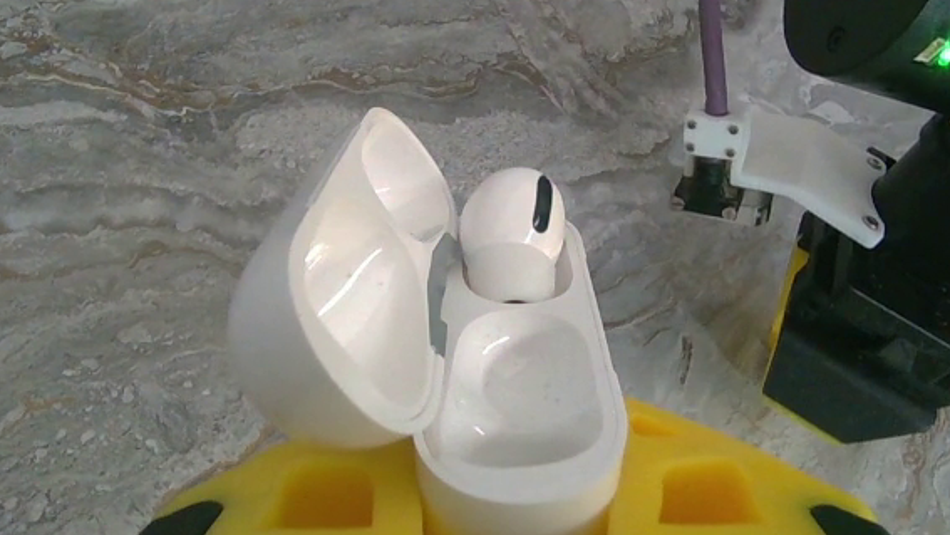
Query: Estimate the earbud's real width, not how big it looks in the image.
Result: Somewhere near 0.5 inches.
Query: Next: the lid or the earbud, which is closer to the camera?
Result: The nearer one is the lid.
